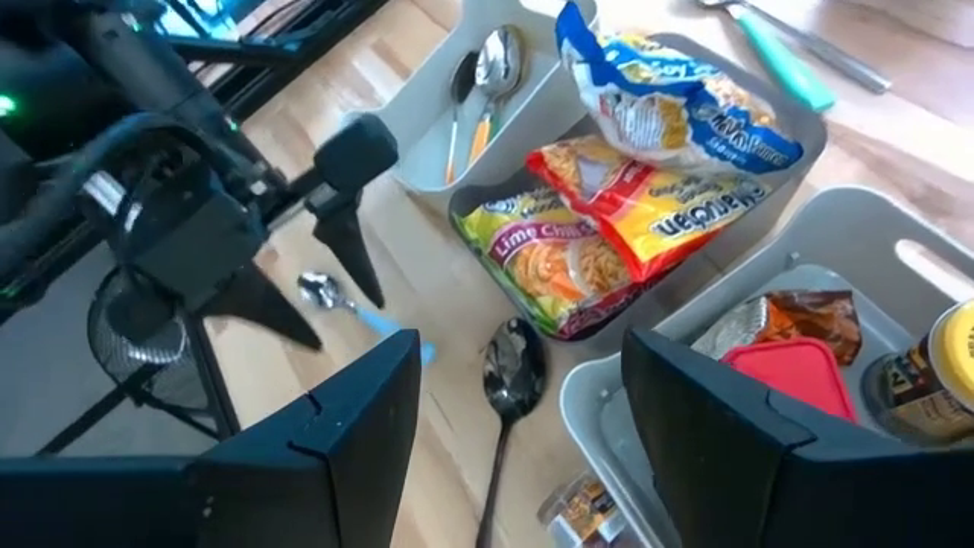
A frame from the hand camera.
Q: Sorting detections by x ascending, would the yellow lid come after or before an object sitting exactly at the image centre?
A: after
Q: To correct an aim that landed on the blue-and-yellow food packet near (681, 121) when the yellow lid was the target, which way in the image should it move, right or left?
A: right
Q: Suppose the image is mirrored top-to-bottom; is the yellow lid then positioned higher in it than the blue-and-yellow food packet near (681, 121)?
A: yes
